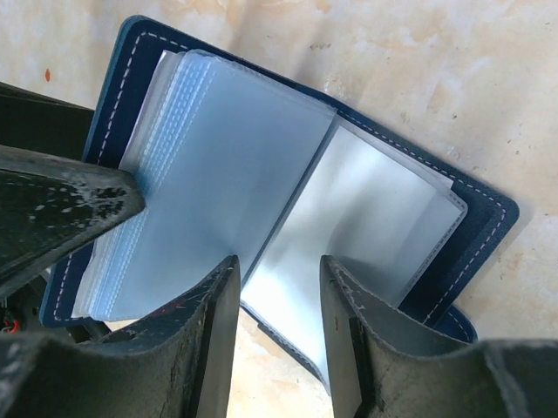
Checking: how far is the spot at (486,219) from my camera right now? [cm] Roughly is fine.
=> 12
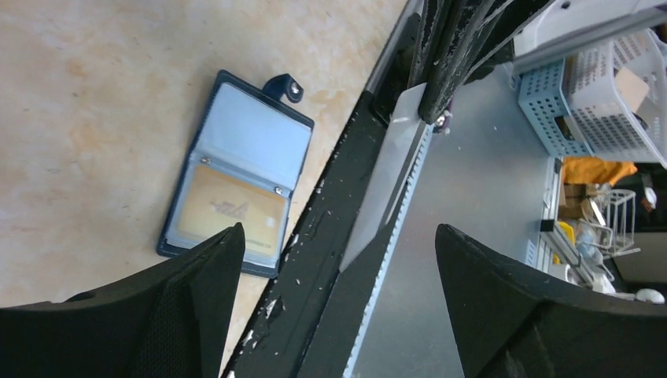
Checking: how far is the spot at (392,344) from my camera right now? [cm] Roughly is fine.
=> 39
